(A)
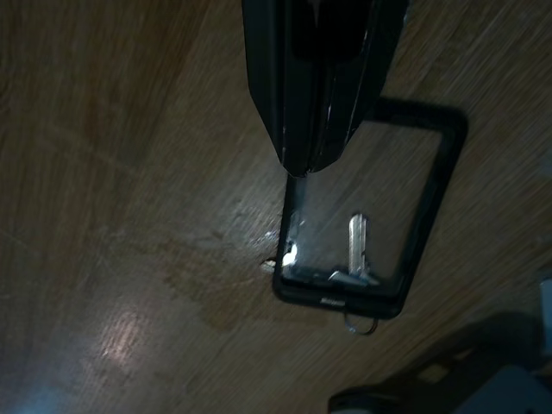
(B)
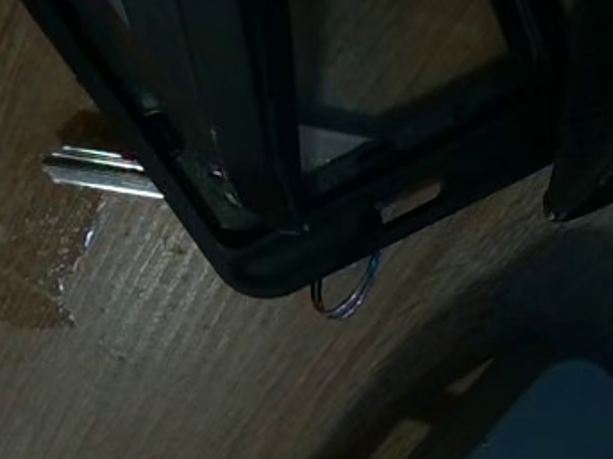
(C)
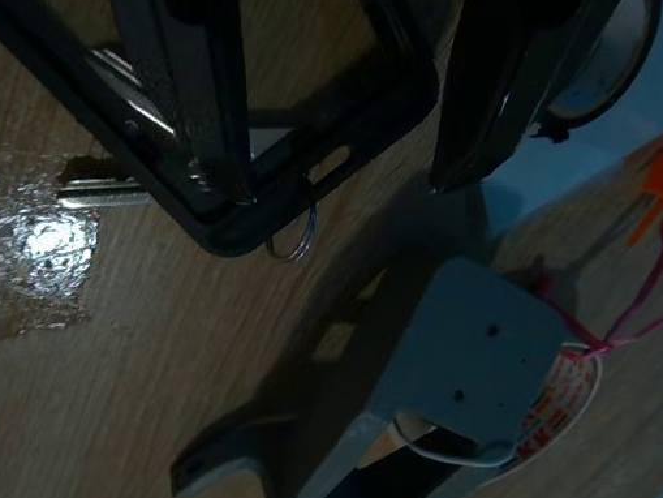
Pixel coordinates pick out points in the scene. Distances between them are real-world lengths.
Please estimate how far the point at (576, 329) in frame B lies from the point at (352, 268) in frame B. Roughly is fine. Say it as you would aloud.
five centimetres
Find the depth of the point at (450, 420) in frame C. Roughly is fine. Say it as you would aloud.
fourteen centimetres
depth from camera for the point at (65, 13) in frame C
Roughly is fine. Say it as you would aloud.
nine centimetres
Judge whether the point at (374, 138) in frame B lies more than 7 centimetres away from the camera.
yes
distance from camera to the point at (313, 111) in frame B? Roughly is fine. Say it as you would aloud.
twelve centimetres
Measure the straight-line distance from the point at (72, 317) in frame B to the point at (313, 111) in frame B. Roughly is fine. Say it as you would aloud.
six centimetres
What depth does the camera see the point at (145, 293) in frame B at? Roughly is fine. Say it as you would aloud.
thirteen centimetres
